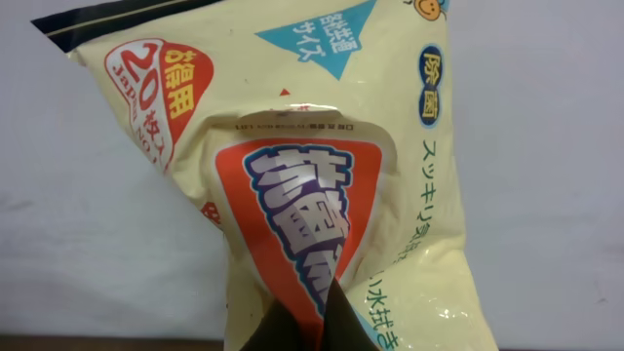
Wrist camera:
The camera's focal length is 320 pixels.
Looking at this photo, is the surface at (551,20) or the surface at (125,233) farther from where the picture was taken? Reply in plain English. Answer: Checking the surface at (551,20) against the surface at (125,233), the farther from the camera turns out to be the surface at (125,233).
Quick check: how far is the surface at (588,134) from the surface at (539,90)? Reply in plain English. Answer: The surface at (539,90) lies at a distance from the surface at (588,134) of about 4.0 centimeters.
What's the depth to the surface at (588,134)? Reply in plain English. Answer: By my estimate, the surface at (588,134) is 17.3 centimeters from the camera.
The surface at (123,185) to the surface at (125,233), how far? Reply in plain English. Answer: Taking depth into account, the surface at (123,185) and the surface at (125,233) are 5.2 centimeters apart.
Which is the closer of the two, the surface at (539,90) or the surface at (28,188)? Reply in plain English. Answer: Between the surface at (28,188) and the surface at (539,90), the nearer to the camera turns out to be the surface at (539,90).
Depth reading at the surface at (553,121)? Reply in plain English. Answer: Looking through the camera, the surface at (553,121) is about 17.3 centimeters away.
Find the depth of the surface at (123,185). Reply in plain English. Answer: Measured from the camera, the surface at (123,185) is 24.7 centimeters away.
